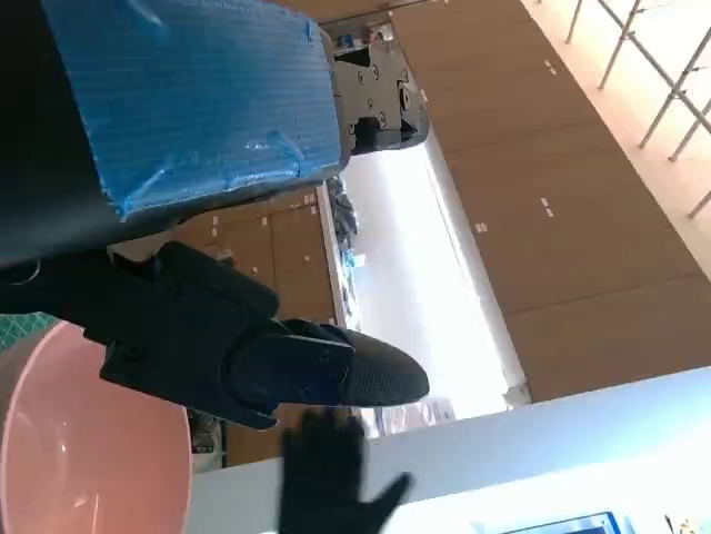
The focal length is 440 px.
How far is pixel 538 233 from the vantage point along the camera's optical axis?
2.036 meters

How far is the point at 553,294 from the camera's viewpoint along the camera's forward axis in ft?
6.184

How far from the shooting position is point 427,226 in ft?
8.033

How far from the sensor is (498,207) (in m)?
2.145

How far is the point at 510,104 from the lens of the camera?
8.036 feet

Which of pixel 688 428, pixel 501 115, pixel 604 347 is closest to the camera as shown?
pixel 688 428

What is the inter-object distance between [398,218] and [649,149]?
1.611 meters

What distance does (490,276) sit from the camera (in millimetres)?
1980

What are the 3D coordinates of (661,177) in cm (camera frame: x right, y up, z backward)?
(180.0, 54.1, -252.5)

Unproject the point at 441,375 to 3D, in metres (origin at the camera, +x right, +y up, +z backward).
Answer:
(0.413, -0.497, -2.054)

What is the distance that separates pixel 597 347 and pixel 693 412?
2.874ft

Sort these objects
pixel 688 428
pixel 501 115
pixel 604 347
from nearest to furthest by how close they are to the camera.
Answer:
pixel 688 428, pixel 604 347, pixel 501 115

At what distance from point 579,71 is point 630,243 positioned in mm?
1740

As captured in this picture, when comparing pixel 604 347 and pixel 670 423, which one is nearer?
pixel 670 423

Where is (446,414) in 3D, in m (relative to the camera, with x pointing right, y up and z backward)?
(0.417, -0.656, -1.974)

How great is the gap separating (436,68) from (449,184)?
890 millimetres

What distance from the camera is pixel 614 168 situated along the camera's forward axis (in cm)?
212.4

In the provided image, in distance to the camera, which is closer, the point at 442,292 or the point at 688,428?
the point at 688,428

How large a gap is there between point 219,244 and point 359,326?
81.6 centimetres

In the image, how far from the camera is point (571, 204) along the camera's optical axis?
6.805 feet

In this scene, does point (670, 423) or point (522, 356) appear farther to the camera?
point (522, 356)

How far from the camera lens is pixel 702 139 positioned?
2.530 meters

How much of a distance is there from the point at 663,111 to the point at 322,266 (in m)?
2.303
